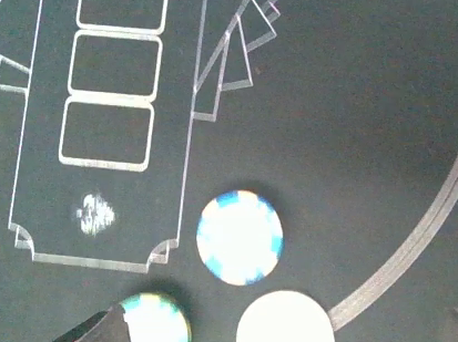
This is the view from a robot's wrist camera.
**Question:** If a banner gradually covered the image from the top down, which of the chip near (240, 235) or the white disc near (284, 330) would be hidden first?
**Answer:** the chip

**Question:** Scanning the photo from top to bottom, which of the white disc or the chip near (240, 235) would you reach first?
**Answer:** the chip

